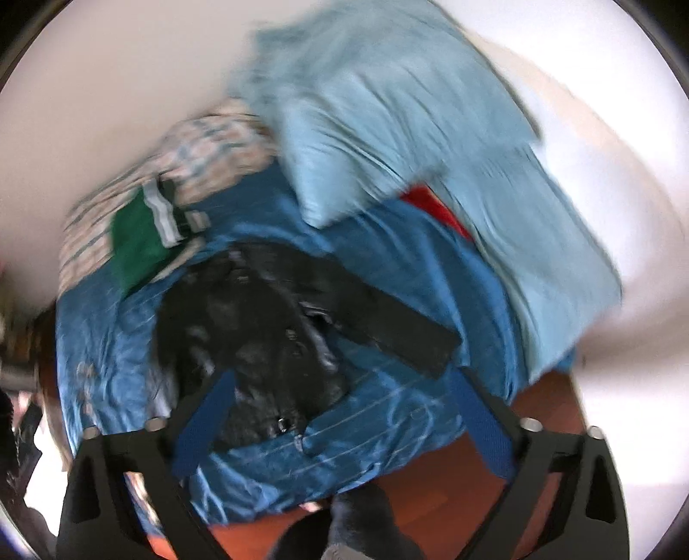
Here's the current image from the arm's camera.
Q: Tell me the distance from the viewpoint to the point at (x=375, y=392). I need it in inches. Leave out the unit.
A: 16.4
Q: Tell me the distance from the viewpoint to the point at (x=495, y=374). I need it in inches. Leave out the unit.
A: 16.3
Q: Tell me the distance from the viewpoint to the point at (x=492, y=321). I need it in inches. Leave out the unit.
A: 17.8
Q: Tell me the distance from the viewpoint to the point at (x=491, y=123). I need it in inches. Leave out the unit.
A: 17.1
Q: Tell me the distance from the viewpoint to the point at (x=285, y=69). I need it in inches. Leave out the unit.
A: 22.5
Q: Tell me the distance from the viewpoint to the point at (x=552, y=337). I need it in inches. Leave out the unit.
A: 15.6
Q: please estimate depth for the point at (x=343, y=184)
I need it in inches. Leave out the unit.
A: 18.9
Q: Now find how far the point at (x=343, y=184) is from the point at (x=492, y=321). I need it in inches. Leave out the unit.
A: 15.3
